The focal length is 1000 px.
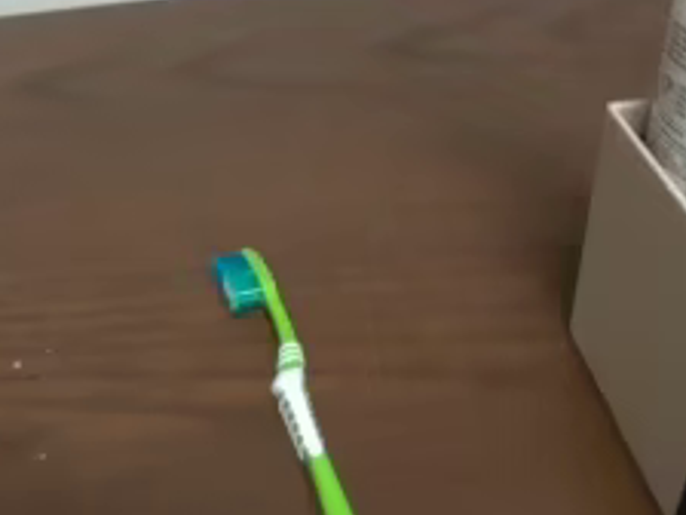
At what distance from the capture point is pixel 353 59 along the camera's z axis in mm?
535

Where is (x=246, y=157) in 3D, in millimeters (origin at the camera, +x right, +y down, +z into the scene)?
(-46, -46, 460)

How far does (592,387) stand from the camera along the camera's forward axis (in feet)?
1.155

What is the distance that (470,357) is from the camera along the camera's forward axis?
0.360m

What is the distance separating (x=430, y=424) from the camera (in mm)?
335

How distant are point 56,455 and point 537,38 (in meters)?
0.357

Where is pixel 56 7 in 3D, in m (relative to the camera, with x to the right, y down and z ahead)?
(-0.177, -0.155, 0.589)

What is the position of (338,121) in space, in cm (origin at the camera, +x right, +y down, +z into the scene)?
(-0.4, -6.6, 48.5)

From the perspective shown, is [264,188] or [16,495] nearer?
[16,495]

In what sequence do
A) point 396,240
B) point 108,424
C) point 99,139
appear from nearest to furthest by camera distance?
point 108,424
point 396,240
point 99,139

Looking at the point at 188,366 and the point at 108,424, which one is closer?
the point at 108,424

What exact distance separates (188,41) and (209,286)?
21.6 cm

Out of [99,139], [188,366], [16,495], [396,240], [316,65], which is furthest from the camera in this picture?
[316,65]

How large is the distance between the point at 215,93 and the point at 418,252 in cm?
16.1

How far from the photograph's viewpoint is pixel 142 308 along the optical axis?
14.77 inches

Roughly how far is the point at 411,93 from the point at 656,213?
0.781 feet

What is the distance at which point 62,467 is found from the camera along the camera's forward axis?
1.033 feet

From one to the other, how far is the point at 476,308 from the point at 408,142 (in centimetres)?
11.6

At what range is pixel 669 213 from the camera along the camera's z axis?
27.6 centimetres

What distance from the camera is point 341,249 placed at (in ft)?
1.334

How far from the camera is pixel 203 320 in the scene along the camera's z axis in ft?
1.219

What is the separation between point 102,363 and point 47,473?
0.050m

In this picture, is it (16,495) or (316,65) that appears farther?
(316,65)
